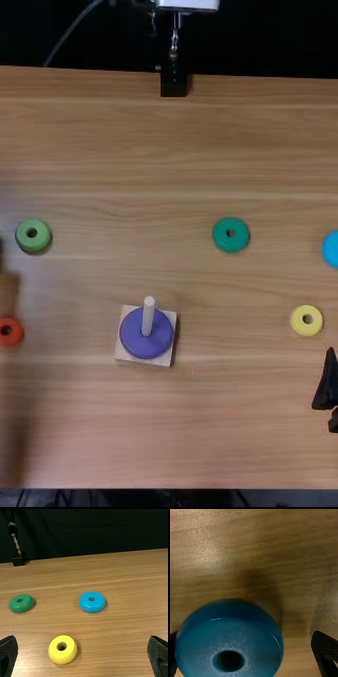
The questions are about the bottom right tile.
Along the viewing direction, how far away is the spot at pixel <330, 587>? 86mm
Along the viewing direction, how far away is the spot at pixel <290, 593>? 85mm
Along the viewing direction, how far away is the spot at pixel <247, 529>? 67mm
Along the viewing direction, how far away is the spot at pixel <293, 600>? 87mm
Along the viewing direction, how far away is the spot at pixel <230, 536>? 67mm
